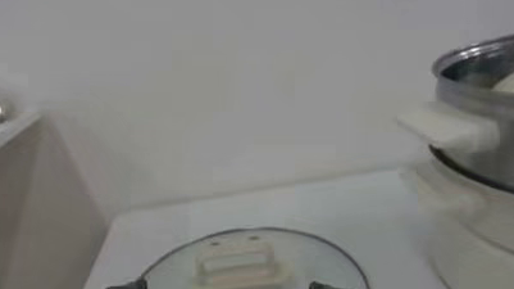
1. Length of the handle located at (450, 129)?
0.077 meters
2. What's the z-distance of the handle located at (450, 129) from the camera?
0.324 meters
